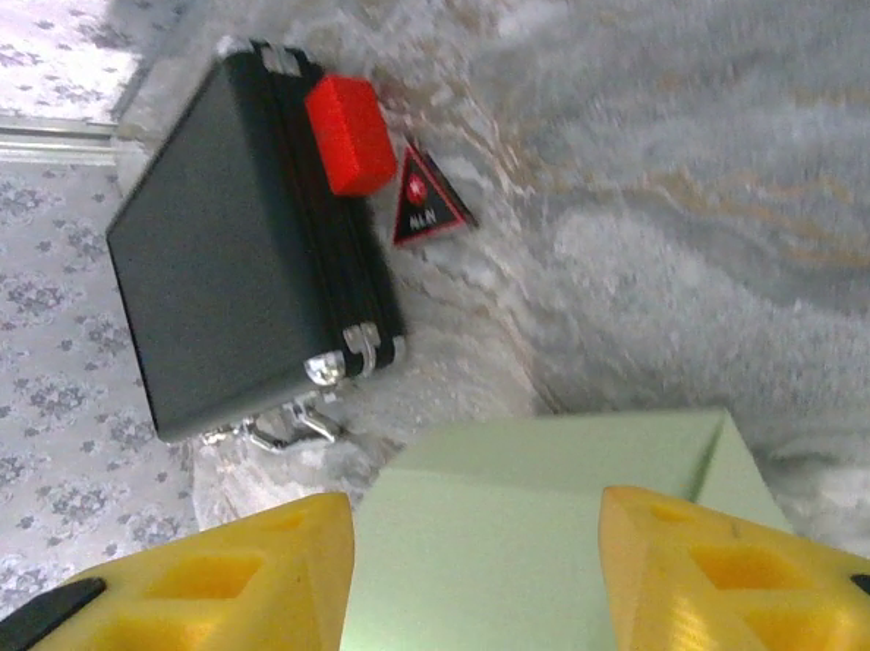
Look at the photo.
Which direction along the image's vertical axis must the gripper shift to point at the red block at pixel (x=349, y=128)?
up
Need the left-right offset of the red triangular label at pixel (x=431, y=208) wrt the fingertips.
left by 2.1 centimetres
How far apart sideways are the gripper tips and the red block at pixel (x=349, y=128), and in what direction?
left by 6.7 centimetres
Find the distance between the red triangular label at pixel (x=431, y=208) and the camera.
30.6 centimetres
